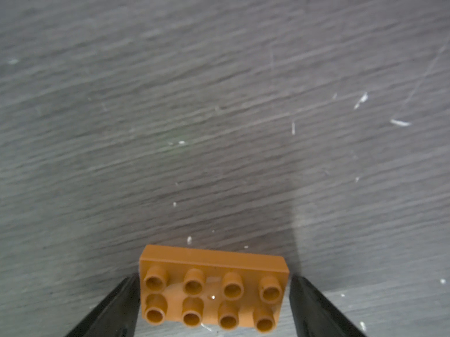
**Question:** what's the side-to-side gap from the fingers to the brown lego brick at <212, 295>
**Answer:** 0.5 centimeters left to line up with the brown lego brick at <212, 295>.

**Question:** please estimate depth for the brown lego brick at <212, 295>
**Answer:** Approximately 8.5 centimeters.

